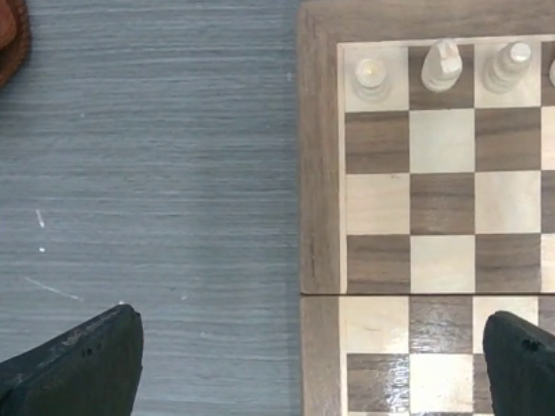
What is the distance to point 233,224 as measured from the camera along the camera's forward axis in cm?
32.3

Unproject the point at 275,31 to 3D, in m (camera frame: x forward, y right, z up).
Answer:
(0.319, 0.000, 0.092)

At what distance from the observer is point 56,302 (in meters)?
0.343

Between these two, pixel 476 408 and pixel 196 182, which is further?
pixel 196 182

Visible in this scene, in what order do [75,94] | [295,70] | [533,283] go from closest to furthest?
[533,283] < [295,70] < [75,94]

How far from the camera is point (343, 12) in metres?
0.287

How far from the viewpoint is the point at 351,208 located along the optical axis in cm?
28.6

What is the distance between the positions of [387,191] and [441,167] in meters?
0.028

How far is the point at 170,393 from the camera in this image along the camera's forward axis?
1.083 feet

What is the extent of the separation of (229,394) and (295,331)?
5.3 centimetres

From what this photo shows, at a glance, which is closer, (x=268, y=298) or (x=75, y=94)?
(x=268, y=298)

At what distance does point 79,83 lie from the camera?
13.36 inches

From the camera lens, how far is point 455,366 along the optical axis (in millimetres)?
276

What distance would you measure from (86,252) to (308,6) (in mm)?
180

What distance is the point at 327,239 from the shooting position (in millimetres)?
288

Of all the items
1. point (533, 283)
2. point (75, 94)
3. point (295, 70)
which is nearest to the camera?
point (533, 283)

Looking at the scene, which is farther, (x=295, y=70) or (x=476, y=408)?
(x=295, y=70)

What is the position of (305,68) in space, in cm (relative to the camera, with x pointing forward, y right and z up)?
(29.1, 1.4, 6.7)

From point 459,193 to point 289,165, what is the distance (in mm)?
91

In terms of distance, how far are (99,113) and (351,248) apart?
0.526ft

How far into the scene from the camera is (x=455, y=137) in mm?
277

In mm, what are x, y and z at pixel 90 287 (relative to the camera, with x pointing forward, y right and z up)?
(339, -105, -46)

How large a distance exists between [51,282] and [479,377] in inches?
9.47
